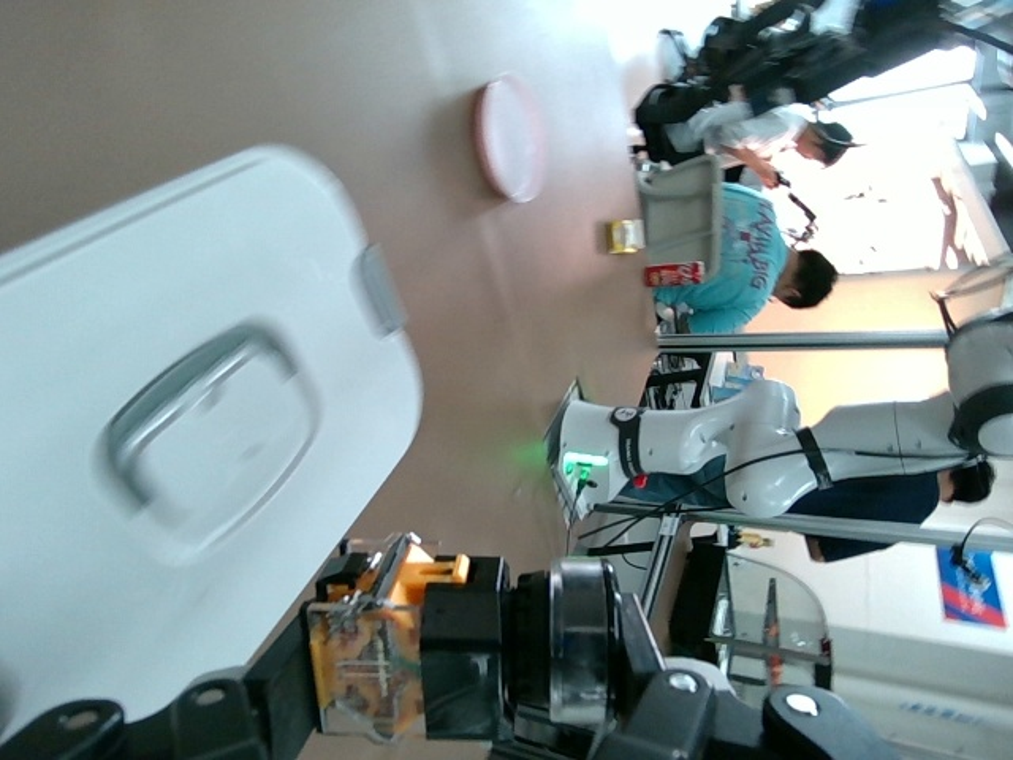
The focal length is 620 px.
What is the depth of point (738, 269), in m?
2.302
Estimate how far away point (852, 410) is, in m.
0.860
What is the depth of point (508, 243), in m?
0.953
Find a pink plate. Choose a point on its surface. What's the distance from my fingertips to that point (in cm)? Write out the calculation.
Where the fingertips would meet: pixel (472, 618), depth ≈ 16.4 cm
Pink plate: pixel (508, 117), depth ≈ 94.0 cm
Forward = object depth − fingertip depth = 94.0 − 16.4 = 77.6 cm
Right of the fingertips ≈ 0.6 cm
Down from the fingertips ≈ -47.6 cm
Total distance = √(forward² + right² + down²) = √(77.6² + 0.6² + (-47.6)²) = 91.0 cm
